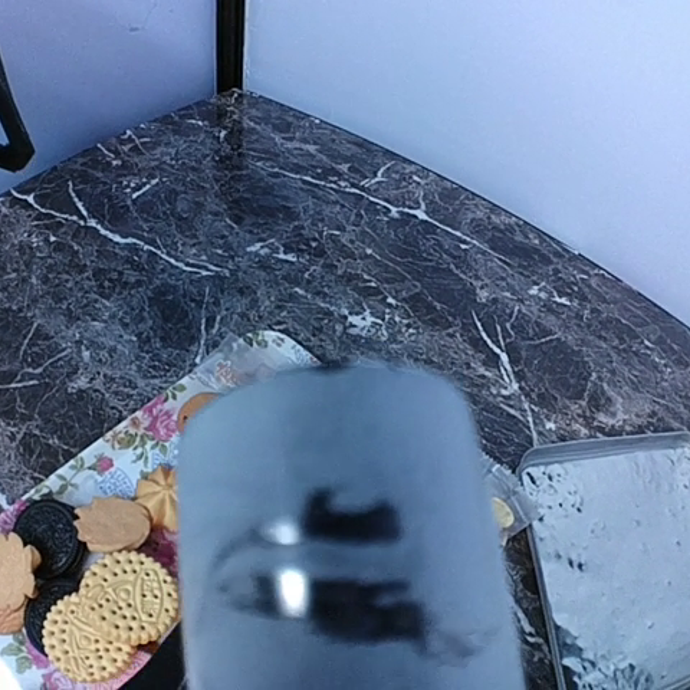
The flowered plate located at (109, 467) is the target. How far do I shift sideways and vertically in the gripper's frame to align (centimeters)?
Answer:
13.4 centimeters to the left / 9.5 centimeters down
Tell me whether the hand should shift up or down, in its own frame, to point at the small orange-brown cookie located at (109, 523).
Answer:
down
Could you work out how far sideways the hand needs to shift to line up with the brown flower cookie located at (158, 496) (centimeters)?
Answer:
9.5 centimeters to the left
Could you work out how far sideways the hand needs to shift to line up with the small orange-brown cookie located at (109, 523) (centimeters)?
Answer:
11.6 centimeters to the left
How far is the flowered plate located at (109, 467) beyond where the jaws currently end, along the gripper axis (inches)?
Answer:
5.9 inches
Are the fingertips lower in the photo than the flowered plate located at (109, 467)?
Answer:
yes
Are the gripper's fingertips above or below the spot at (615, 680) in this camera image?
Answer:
above
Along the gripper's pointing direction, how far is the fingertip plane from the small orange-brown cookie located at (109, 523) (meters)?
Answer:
0.103 meters
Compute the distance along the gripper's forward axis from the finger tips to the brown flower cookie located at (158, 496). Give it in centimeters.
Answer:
12.8 centimeters
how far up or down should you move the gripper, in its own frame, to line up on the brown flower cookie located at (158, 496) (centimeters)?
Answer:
9.5 centimeters down
